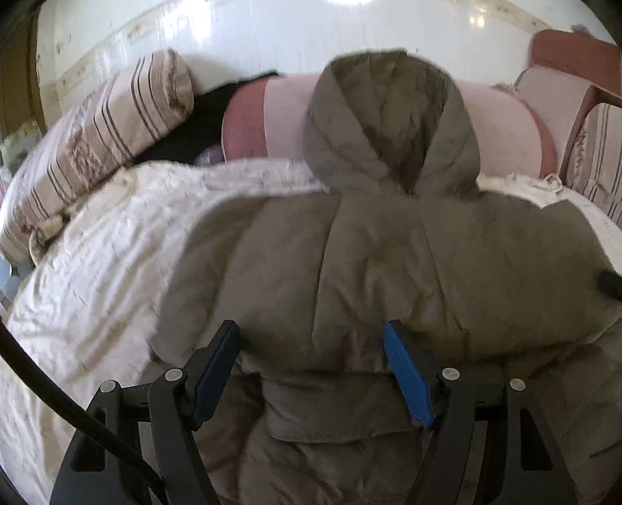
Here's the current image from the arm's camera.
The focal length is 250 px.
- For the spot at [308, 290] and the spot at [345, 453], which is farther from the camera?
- the spot at [308, 290]
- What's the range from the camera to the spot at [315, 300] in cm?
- 14 cm
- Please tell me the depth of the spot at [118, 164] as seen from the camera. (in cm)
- 41 cm
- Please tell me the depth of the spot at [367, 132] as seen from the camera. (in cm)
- 33 cm
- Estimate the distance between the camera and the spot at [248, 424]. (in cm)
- 11 cm
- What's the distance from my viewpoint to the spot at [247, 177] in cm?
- 41 cm
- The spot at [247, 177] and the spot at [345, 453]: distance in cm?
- 42 cm
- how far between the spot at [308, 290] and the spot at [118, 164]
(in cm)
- 55 cm
